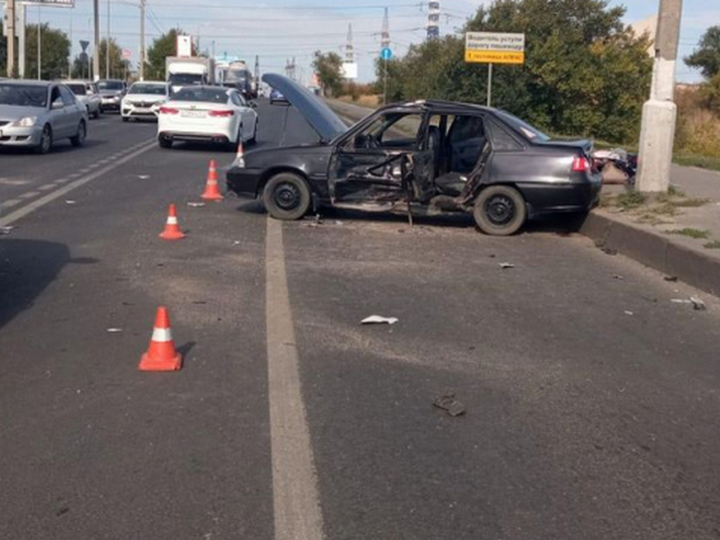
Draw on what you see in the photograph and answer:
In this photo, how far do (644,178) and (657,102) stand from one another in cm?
105

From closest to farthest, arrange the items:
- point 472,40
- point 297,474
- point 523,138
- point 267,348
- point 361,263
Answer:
point 297,474 < point 267,348 < point 361,263 < point 523,138 < point 472,40

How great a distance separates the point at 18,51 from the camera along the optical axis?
6062 cm

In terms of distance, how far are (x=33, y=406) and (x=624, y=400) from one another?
3.28 m

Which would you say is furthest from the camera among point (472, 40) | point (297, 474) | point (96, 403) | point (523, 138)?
point (472, 40)

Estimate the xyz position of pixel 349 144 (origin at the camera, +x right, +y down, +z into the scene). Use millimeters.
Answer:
(-123, -1531, 13528)

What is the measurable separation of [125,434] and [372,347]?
7.59 feet

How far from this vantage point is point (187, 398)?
6.08m

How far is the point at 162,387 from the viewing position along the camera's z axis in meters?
6.28

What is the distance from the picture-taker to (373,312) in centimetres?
852

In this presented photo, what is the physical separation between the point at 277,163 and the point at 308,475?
904 cm

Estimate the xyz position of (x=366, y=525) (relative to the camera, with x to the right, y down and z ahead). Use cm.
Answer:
(2, 103, 444)

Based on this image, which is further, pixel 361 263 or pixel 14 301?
pixel 361 263

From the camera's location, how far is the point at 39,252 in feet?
35.1

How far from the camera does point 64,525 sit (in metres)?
4.36

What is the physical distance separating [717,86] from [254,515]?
41.7 m

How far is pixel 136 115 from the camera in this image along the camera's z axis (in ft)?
132

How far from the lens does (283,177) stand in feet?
44.9

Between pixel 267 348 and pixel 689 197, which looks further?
pixel 689 197

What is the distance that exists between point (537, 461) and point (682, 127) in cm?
3282

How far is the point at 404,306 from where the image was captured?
8.75m

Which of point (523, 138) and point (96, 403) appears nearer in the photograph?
point (96, 403)

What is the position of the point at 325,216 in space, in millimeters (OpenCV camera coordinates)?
(-451, -709, 14577)
